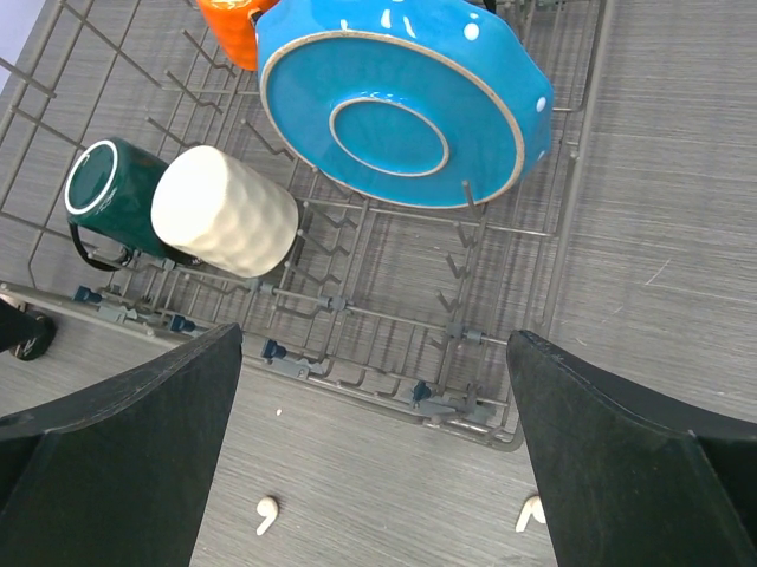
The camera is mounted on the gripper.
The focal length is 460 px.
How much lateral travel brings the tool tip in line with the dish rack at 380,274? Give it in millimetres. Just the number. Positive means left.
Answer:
-2
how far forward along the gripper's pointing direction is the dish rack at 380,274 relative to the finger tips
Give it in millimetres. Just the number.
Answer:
194
